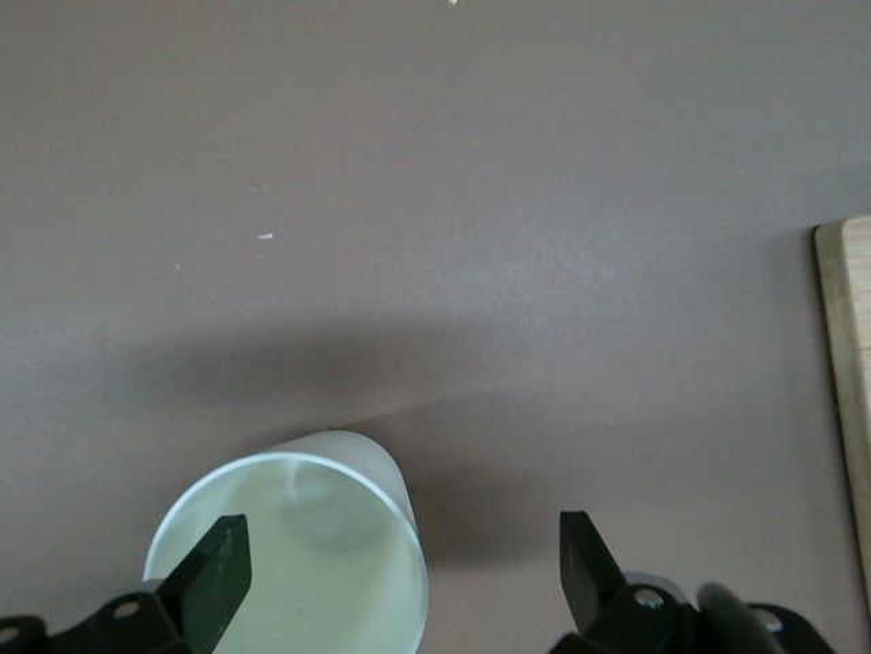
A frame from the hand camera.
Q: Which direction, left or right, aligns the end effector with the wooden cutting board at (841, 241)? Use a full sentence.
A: With the gripper as reference, the wooden cutting board at (841, 241) sits to the right.
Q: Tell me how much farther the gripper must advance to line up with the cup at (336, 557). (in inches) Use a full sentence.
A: Along where the gripper points, the separation between its tips and the cup at (336, 557) is 2.0 in.
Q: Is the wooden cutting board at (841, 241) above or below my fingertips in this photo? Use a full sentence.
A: The wooden cutting board at (841, 241) appears above the fingertips in the photo.
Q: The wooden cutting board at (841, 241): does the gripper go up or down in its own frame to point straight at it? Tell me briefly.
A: The gripper should go up.
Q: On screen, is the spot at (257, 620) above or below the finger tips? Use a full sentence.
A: In the photo, the spot at (257, 620) is below the finger tips.
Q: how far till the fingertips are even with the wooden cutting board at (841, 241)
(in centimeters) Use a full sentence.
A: Only counting the approach direction, the wooden cutting board at (841, 241) is forward of the fingertip plane by 5.0 cm.
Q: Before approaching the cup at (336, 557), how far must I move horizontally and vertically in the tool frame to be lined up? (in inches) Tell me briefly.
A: You'd move 1.2 in to the left and 1.6 in down.
